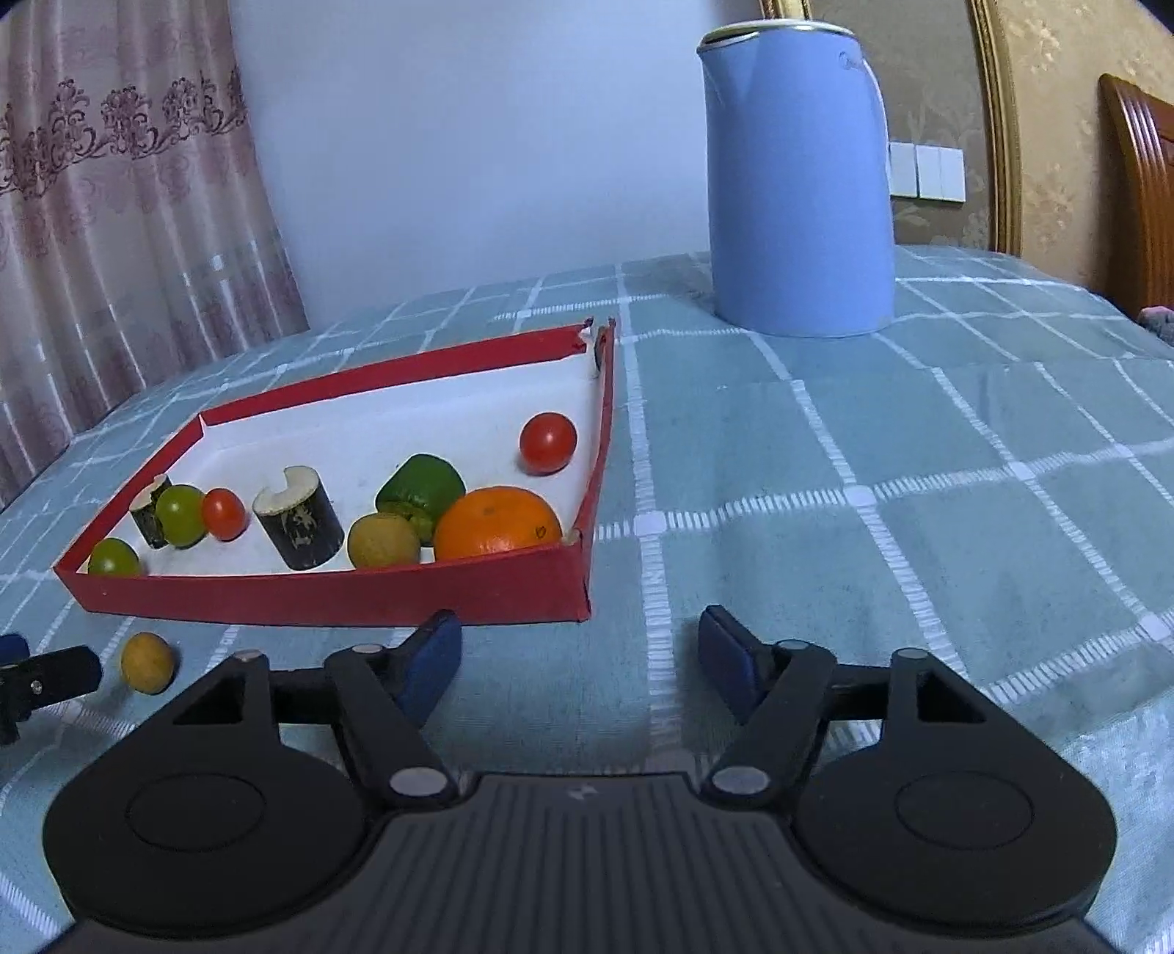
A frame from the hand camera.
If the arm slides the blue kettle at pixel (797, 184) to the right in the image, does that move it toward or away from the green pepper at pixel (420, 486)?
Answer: away from
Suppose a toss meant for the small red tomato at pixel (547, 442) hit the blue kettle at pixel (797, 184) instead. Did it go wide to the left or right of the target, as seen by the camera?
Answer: right
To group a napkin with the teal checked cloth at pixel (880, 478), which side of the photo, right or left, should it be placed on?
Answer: right
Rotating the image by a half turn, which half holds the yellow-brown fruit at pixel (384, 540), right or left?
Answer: right
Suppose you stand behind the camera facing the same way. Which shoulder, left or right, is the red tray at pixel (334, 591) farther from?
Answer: right
